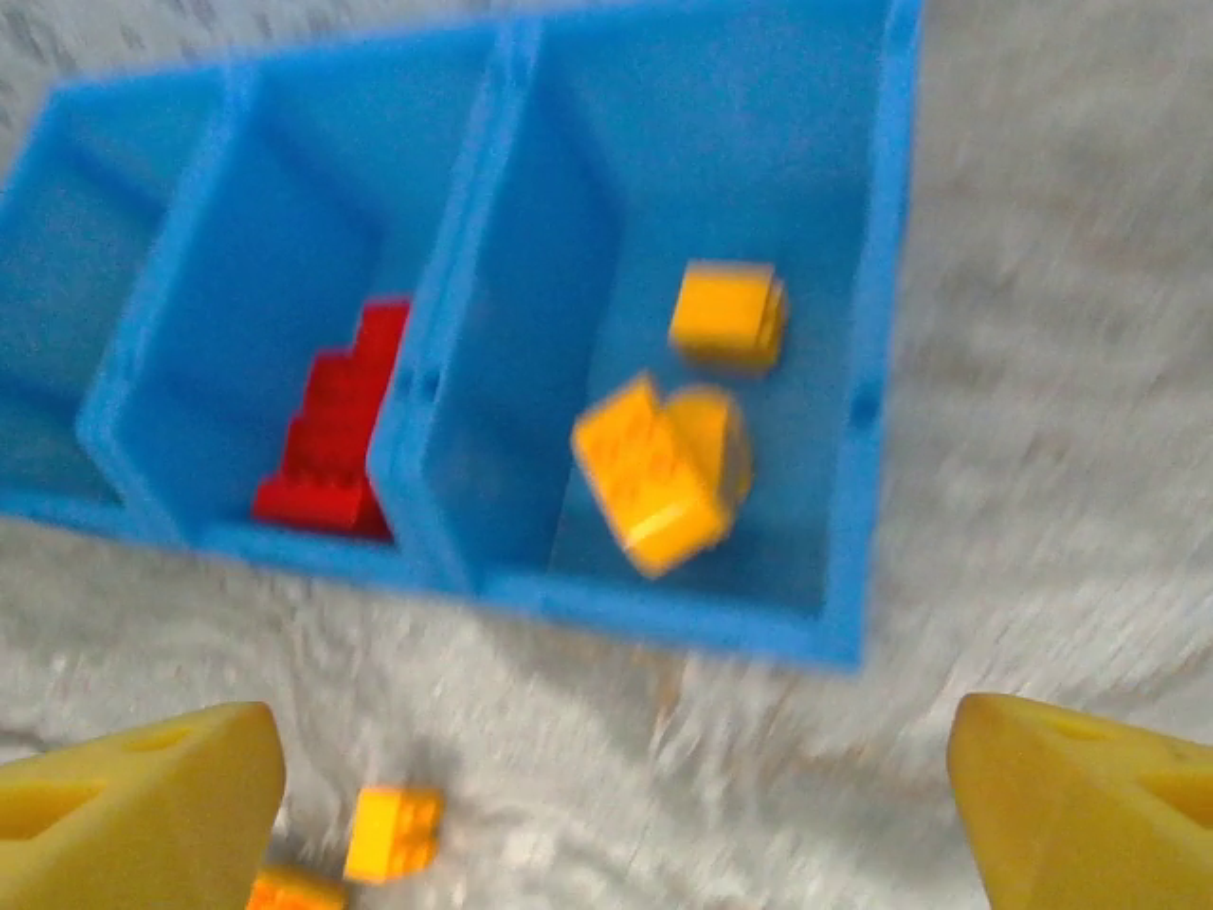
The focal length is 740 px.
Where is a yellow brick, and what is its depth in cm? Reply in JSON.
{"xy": [651, 488], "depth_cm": 24.5}
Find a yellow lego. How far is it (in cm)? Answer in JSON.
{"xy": [730, 313], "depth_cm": 31.3}
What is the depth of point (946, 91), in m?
0.355
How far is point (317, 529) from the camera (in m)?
0.356
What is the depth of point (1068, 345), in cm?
29.7
